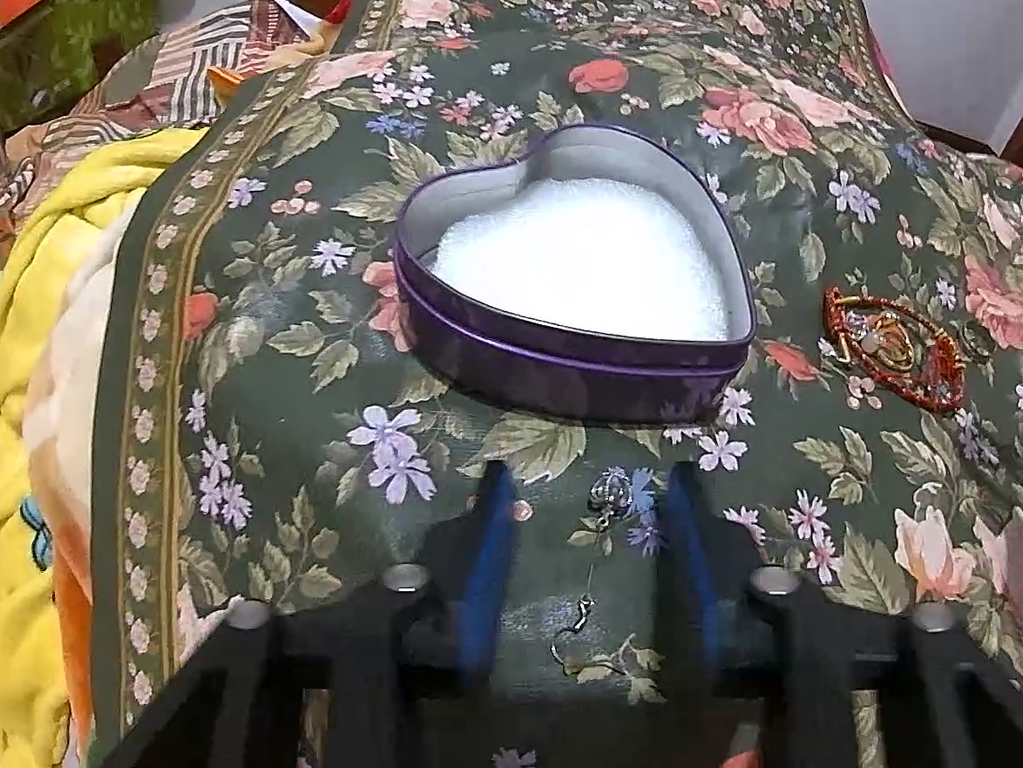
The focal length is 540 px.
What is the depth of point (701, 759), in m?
0.087
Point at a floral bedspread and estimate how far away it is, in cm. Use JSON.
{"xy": [278, 449], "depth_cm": 11.9}
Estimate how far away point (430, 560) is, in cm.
8.9
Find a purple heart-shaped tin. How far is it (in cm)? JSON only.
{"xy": [511, 358], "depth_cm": 12.7}
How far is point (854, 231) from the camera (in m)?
0.208
